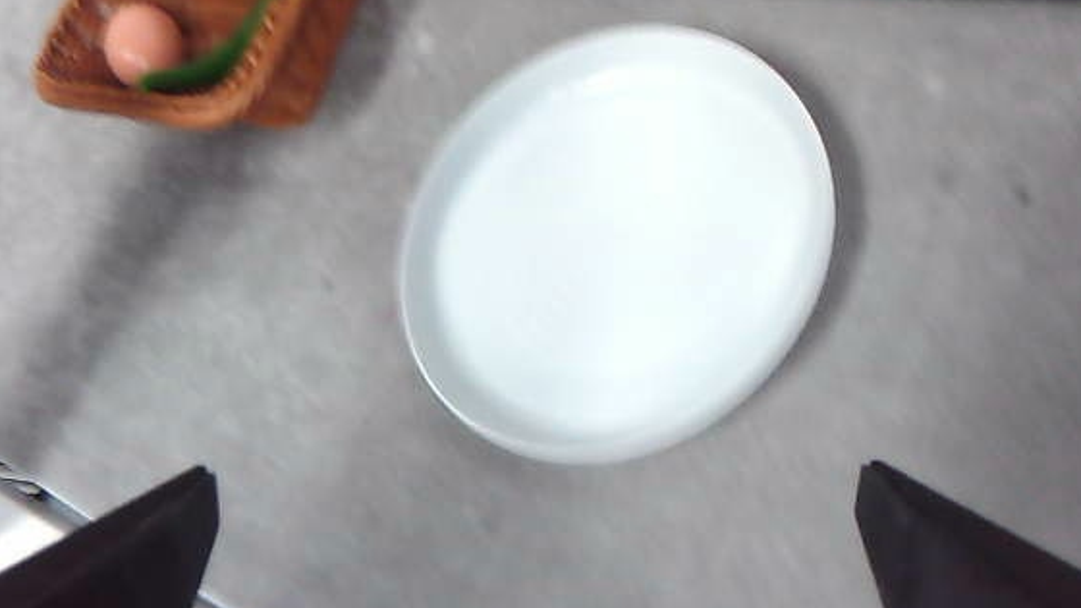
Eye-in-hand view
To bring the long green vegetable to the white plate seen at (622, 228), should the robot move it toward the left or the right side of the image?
Right.
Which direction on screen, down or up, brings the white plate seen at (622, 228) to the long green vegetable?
Up.
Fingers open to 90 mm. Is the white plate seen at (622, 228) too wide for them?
Yep.
